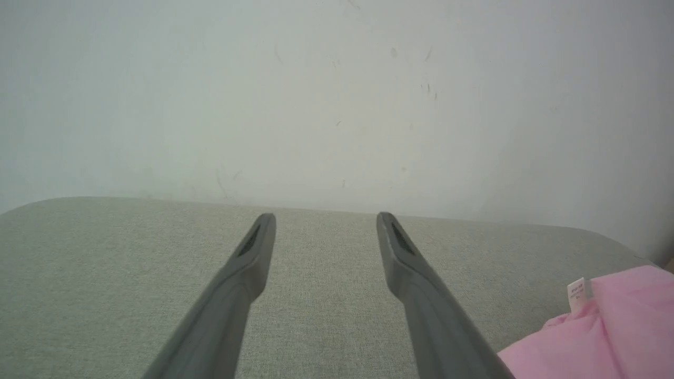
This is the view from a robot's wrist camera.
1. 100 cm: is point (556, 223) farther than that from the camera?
nope
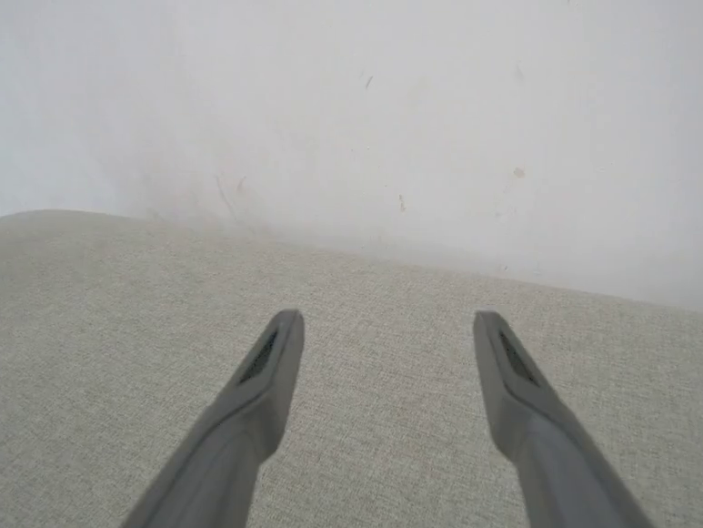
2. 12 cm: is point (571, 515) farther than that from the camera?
nope
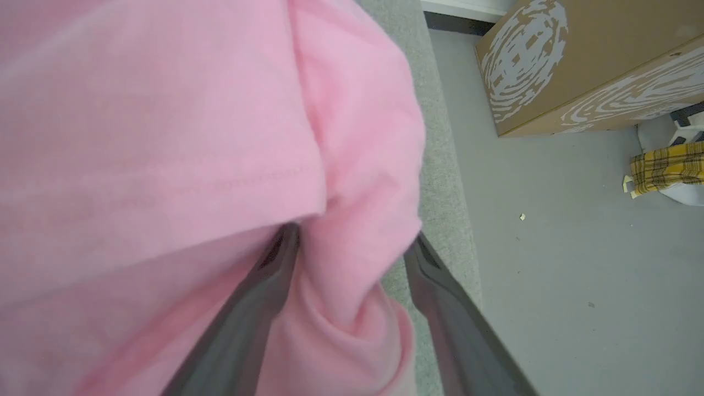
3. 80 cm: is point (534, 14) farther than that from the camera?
nope
